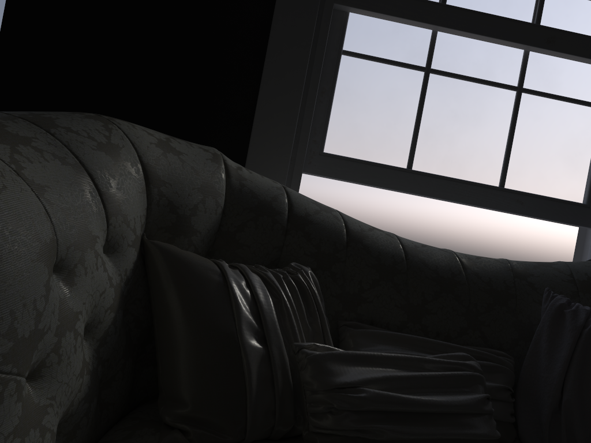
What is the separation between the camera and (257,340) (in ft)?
3.79

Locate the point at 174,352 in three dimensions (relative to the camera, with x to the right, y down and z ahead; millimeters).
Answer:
(-261, 261, 1105)

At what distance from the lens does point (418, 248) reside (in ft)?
5.65

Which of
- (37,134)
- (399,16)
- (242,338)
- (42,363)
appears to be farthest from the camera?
(399,16)

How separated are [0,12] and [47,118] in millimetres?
1908

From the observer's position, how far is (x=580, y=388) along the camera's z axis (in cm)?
136

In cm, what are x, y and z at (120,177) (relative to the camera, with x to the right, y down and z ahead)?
(-38, -12, 112)

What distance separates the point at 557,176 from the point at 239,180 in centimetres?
156

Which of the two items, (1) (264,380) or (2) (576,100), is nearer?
(1) (264,380)

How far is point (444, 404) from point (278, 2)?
67.0 inches

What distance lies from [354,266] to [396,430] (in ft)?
2.05

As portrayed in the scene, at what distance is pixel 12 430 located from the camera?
2.25ft

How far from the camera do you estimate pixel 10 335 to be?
672 mm

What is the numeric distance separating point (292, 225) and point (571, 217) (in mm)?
1437

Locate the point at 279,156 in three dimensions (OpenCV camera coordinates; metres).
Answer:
(-0.07, -0.31, 2.12)

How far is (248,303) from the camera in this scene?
3.94 feet

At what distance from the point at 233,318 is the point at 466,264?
3.02 ft

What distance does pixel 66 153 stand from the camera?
1.00 metres

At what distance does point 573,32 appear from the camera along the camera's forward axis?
2.25 metres

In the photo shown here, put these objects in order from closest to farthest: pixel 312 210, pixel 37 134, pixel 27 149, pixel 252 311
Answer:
1. pixel 27 149
2. pixel 37 134
3. pixel 252 311
4. pixel 312 210

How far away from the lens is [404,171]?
7.36 feet

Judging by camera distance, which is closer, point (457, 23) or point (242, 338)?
point (242, 338)

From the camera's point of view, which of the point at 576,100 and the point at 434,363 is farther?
the point at 576,100
